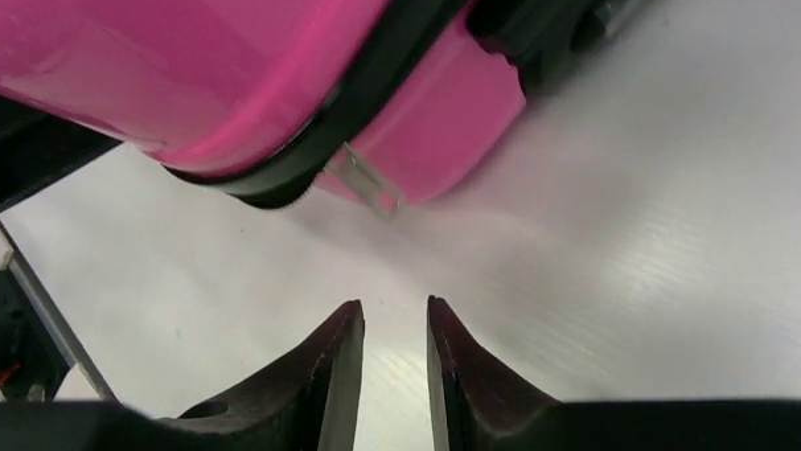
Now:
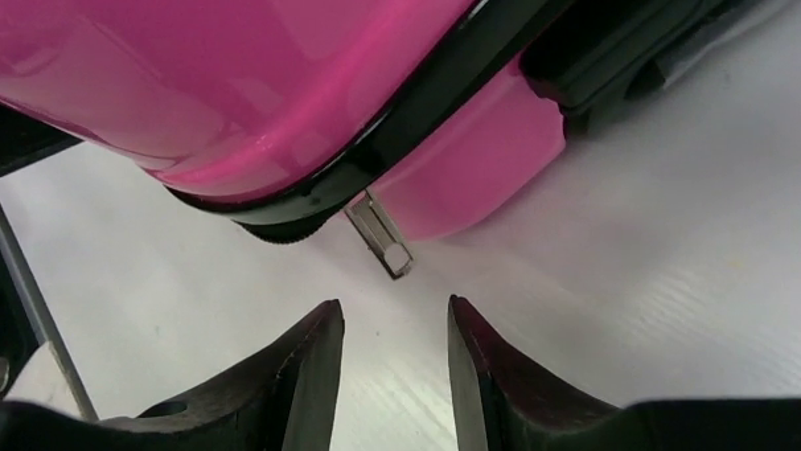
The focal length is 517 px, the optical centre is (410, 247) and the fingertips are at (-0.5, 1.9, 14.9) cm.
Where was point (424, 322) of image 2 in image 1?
[420, 283]
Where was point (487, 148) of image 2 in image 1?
[453, 109]
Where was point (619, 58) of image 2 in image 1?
[553, 10]
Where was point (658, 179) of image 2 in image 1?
[616, 124]
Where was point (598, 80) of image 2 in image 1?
[535, 28]
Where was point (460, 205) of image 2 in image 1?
[437, 166]
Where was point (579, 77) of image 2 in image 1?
[518, 27]
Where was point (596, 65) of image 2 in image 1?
[534, 18]
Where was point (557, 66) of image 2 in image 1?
[497, 21]
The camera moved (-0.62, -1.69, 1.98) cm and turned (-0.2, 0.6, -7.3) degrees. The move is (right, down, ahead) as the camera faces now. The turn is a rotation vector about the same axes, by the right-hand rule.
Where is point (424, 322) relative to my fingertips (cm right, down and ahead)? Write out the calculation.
Match in image 1: (420, 283)
Lens distortion: small
Without the rotation = (420, 283) rotated by (0.2, -0.6, 7.3) degrees = (410, 282)
Parallax in y = 282 - 322 = -40 px
Pixels from centre = 282 - 247 = 35 px
Depth = (focal length · move down - pixels from centre · move ahead) / parallax = (517 · (-1.69) - 35 · 1.98) / (-40) = (-873.73 - 69.3) / (-40) = -943.03 / (-40) = 23.6 cm
Right of the camera = (x - centre x) · depth / focal length = (424 - 410) · 23.6 / 517 = 0.6 cm
Down from the camera = (y - centre y) · depth / focal length = (322 - 247) · 23.6 / 517 = 3.4 cm
From the fingertips = (right, down, depth) - fingertips = (0.6, 3.4, 23.6) - (-0.5, 1.9, 14.9) = (1.1, 1.5, 8.7) cm
If I closed now, would that point be between the fingertips? no
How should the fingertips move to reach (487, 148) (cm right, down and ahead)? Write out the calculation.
Match in image 1: (453, 109)
Lens distortion: small
Without the rotation = (453, 109) rotated by (0.2, -0.6, 7.3) degrees = (465, 113)
Parallax in y = 113 - 148 = -35 px
Pixels from centre = 113 - 247 = -134 px
Depth = (focal length · move down - pixels from centre · move ahead) / parallax = (517 · (-1.69) - (-134) · 1.98) / (-35) = (-873.73 - (-265.32)) / (-35) = -608.41 / (-35) = 17.4 cm
Right of the camera = (x - centre x) · depth / focal length = (487 - 410) · 17.4 / 517 = 2.6 cm
Down from the camera = (y - centre y) · depth / focal length = (148 - 247) · 17.4 / 517 = -3.3 cm
From the fingertips = (right, down, depth) - fingertips = (2.6, -3.3, 17.4) - (-0.5, 1.9, 14.9) = (3.1, -5.2, 2.5) cm
If I closed now, would that point be between the fingertips? no
